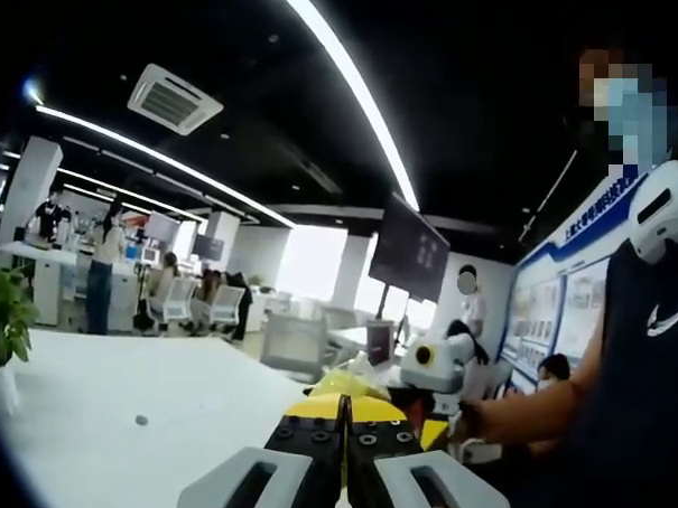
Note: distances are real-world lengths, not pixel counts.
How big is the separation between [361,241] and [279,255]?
1.994 m

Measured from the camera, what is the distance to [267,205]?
496.4 centimetres

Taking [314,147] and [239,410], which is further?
[314,147]

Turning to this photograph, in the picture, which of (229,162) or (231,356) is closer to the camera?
(231,356)

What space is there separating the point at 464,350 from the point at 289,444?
24.3 cm

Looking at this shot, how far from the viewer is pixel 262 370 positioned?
92.8 centimetres

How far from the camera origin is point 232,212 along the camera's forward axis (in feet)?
19.503

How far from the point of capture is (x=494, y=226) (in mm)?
3114

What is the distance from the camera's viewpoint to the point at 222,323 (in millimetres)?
2866

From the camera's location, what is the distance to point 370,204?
13.859ft

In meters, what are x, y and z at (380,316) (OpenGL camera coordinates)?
(0.195, -0.290, -1.074)

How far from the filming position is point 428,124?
1.904 m

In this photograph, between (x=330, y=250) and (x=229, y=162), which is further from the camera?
(x=330, y=250)

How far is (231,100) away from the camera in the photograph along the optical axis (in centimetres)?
194.7

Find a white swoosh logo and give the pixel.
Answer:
(656, 326)

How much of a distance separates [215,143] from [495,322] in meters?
5.392

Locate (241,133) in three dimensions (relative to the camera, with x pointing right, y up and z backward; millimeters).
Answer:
(-1260, 1602, -2622)

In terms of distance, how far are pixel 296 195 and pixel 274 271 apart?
202.0 cm
